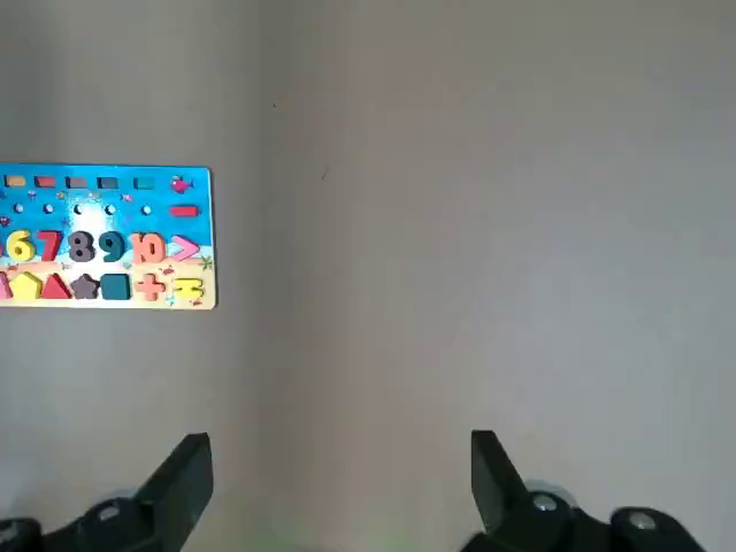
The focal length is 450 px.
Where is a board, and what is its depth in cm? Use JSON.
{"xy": [98, 236], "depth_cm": 55.1}
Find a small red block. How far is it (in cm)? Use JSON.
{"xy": [54, 290], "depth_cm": 56.3}
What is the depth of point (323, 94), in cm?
52.6
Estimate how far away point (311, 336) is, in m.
0.580
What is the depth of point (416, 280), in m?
0.568
